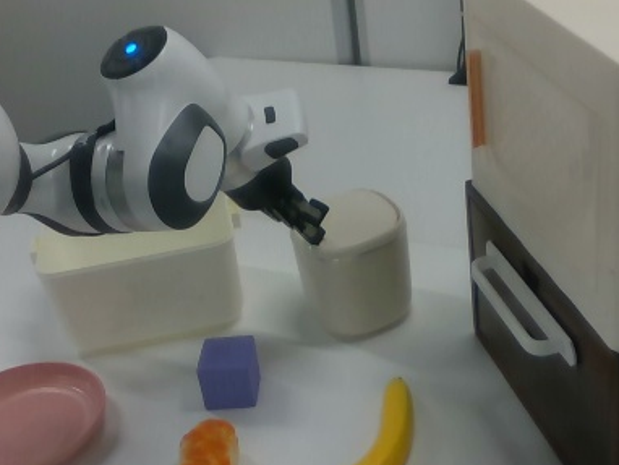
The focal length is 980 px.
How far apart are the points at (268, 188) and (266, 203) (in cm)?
2.0
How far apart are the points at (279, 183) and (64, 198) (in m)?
0.23
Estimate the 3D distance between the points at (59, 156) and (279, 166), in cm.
22.8
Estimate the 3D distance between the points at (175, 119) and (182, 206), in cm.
7.7
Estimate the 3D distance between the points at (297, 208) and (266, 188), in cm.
4.9
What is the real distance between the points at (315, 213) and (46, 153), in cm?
29.1
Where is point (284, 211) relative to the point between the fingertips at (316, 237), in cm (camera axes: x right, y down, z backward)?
-3.4, -2.4, 8.7
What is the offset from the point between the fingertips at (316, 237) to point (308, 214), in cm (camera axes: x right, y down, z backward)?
-0.8, -2.0, 10.0
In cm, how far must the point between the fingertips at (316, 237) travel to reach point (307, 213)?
10.6
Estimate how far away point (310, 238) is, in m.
1.13
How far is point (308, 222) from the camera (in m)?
1.05
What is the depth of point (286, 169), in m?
1.02
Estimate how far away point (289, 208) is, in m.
1.04
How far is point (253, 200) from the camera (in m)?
1.02
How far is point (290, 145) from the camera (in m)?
0.96
